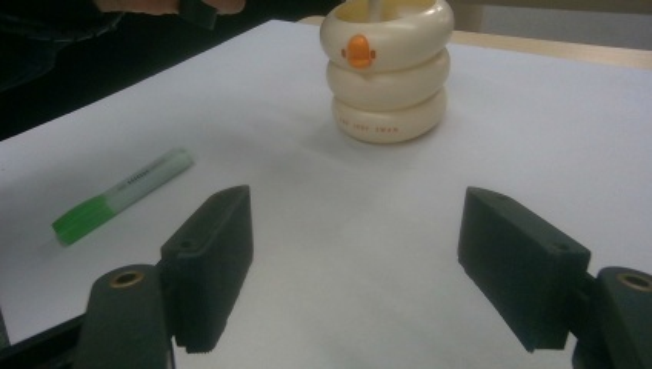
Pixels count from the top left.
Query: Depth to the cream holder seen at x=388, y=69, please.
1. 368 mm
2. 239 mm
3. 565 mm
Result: 2. 239 mm
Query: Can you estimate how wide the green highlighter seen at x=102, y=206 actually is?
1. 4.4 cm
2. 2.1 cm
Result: 2. 2.1 cm
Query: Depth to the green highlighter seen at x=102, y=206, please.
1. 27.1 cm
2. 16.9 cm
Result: 1. 27.1 cm
